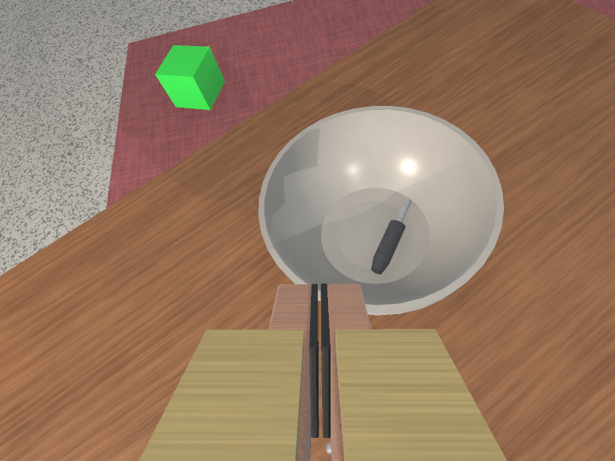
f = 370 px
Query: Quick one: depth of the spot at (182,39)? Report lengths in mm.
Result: 347 millimeters
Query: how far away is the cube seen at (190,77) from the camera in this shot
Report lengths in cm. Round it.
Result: 27 centimeters
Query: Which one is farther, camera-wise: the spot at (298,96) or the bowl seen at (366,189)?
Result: the spot at (298,96)
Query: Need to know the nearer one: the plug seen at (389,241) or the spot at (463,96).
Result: the plug seen at (389,241)
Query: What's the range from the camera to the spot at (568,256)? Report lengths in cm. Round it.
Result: 20 centimeters
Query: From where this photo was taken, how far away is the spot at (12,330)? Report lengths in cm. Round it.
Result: 23 centimeters
